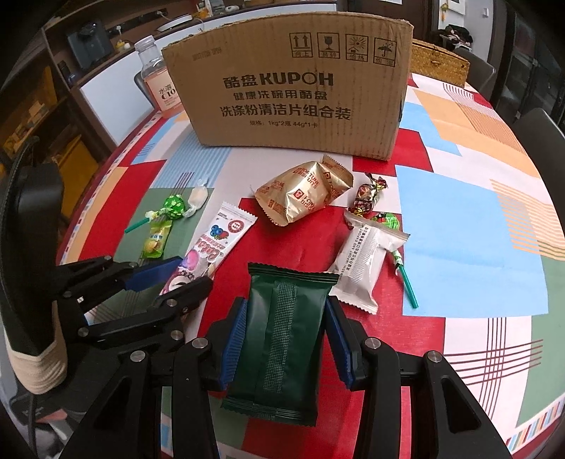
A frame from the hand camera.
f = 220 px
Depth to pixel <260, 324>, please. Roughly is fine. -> 11 centimetres.
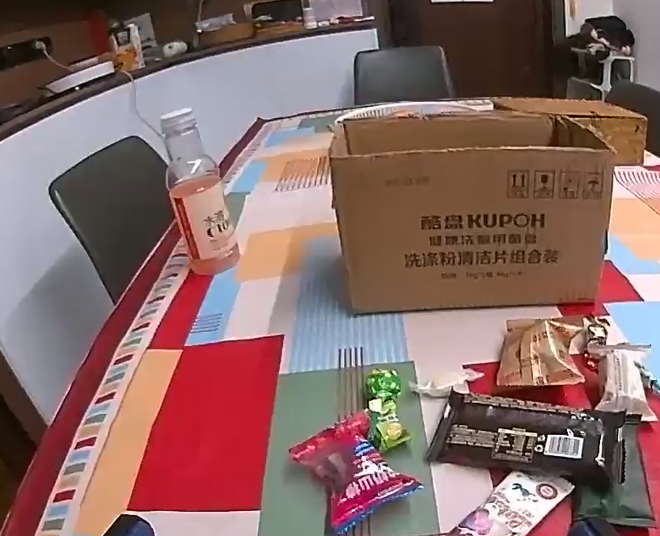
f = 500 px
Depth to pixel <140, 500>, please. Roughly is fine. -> 30 centimetres.
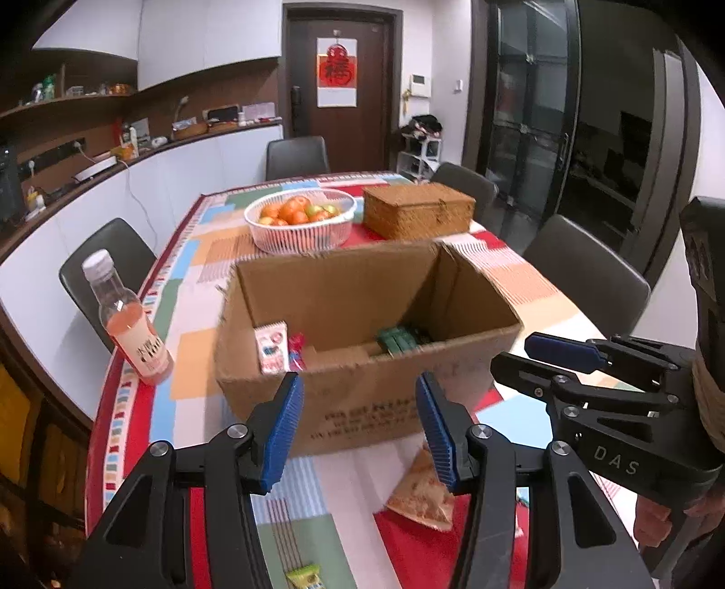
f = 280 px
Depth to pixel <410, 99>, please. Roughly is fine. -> 186 centimetres.
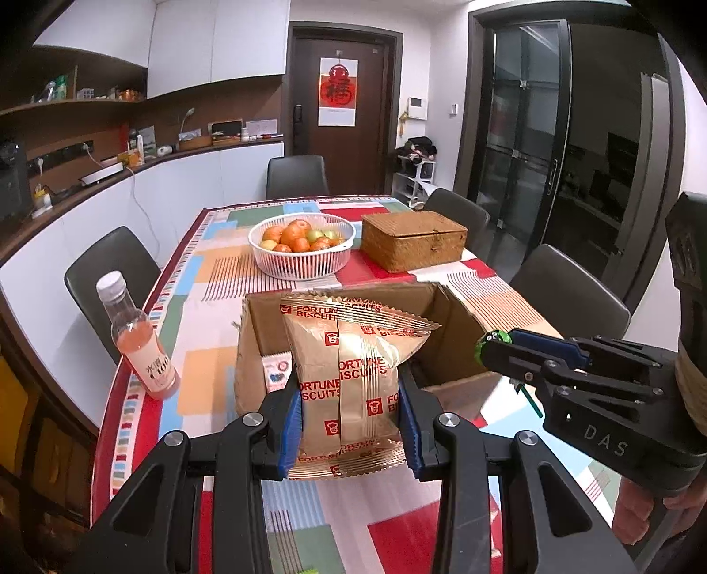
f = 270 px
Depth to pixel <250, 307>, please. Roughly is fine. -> 28 centimetres.
